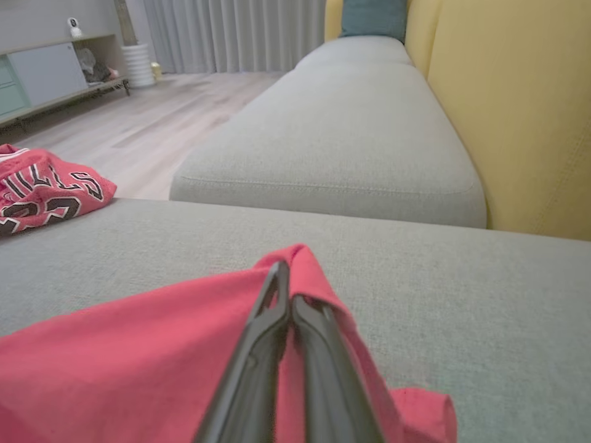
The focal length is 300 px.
[request] Camera-to-pixel (89, 199) range? Report lengths in cm. Number only.
[reply] 38.1
[request] please estimate depth for pixel (144, 69)
Report lengths in cm. Number only.
[reply] 299.9
[request] What's the length of the vector from pixel (500, 263) to pixel (3, 189)? Report lengths in cm. Number only.
[reply] 57.6
[request] Next: depth of pixel (3, 189) minus depth of pixel (143, 247). Report lengths in cm. Number only.
[reply] 7.7
[request] which one closer to camera, pixel (578, 62) or pixel (500, 263)?
[reply] pixel (500, 263)
